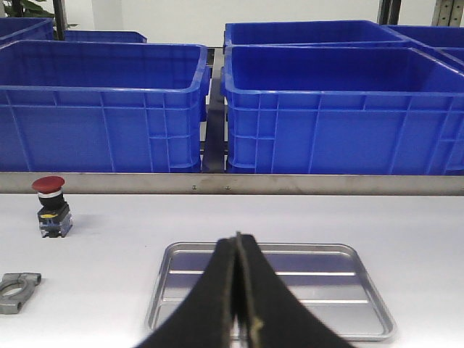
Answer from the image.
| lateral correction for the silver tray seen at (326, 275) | right |
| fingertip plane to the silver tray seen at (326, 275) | 23.7 centimetres |
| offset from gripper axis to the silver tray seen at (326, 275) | right by 10.7 centimetres, down by 18.9 centimetres |
